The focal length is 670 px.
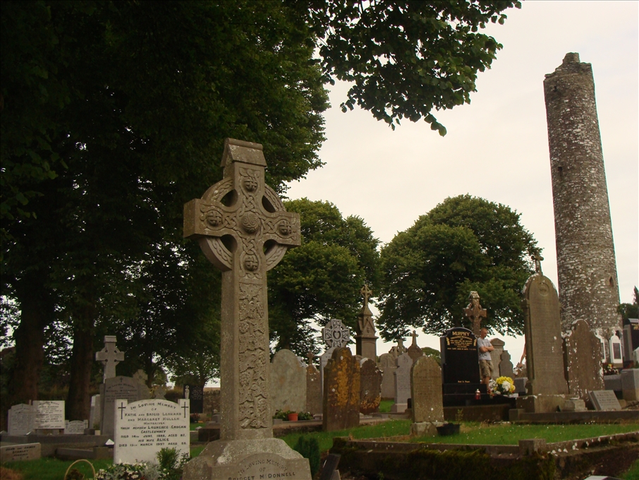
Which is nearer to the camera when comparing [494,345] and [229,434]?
[229,434]

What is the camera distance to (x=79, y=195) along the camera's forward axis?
15.1m

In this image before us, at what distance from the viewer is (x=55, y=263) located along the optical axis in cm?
1532

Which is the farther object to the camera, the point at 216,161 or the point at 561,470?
the point at 216,161

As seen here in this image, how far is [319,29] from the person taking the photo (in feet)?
31.0

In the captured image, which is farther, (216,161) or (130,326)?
(130,326)

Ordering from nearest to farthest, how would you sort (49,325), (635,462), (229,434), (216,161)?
(229,434) → (635,462) → (216,161) → (49,325)

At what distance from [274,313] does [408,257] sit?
10126 millimetres

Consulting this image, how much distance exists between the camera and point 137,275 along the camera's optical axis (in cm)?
2111

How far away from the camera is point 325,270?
36.6 metres

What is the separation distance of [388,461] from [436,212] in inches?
1410

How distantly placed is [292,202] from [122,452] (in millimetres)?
31932

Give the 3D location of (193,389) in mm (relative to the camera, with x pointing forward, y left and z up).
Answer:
(29344, 5542, -6567)

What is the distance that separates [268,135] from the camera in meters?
15.9

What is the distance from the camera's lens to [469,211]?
4288 cm

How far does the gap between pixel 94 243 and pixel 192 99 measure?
17.6 ft

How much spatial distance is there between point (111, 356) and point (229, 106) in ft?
33.7

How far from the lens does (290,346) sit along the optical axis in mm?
36656

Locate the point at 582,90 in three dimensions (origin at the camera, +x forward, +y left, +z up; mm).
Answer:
(36719, -14472, 8256)

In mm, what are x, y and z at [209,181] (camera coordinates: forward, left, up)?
(13789, 2269, 1204)

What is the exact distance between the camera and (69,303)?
1584cm

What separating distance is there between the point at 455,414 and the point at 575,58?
94.7ft

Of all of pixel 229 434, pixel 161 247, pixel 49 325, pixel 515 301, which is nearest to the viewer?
pixel 229 434
